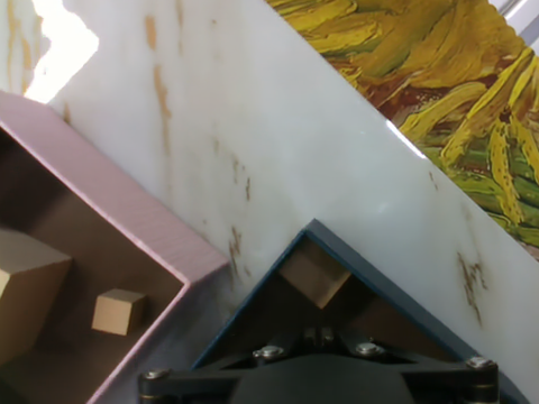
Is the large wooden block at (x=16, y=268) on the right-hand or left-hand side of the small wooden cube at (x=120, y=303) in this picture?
Left.
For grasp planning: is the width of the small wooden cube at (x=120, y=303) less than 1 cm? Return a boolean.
False
